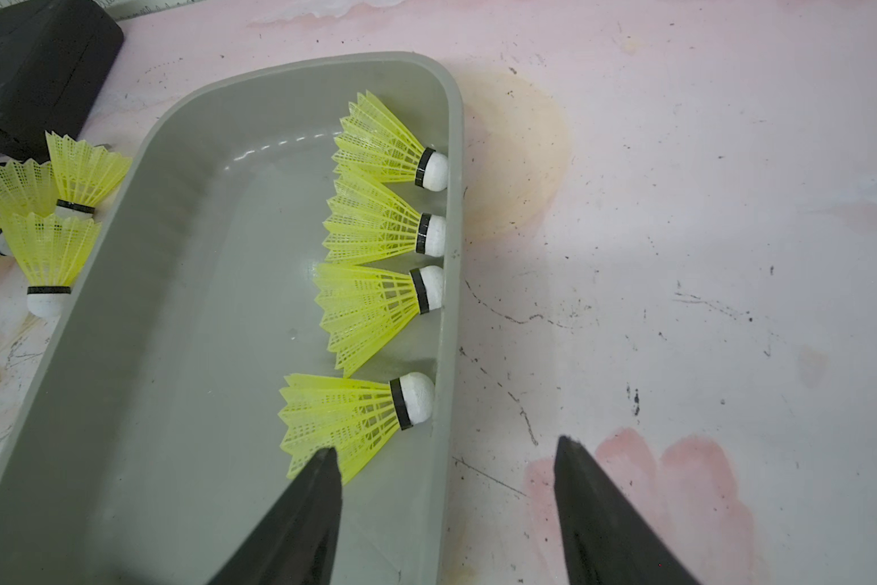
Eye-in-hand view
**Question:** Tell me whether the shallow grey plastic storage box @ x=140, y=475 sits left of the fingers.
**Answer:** yes

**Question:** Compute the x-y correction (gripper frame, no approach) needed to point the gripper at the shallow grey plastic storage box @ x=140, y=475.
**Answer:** left: 8.0 inches, down: 6.0 inches

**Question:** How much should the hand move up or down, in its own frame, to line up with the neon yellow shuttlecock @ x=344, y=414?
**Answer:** down: 2.8 inches

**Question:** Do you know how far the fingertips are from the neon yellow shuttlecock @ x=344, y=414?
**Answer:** 4.6 inches

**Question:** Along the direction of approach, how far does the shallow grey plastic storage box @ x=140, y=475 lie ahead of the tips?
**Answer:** 3.9 inches

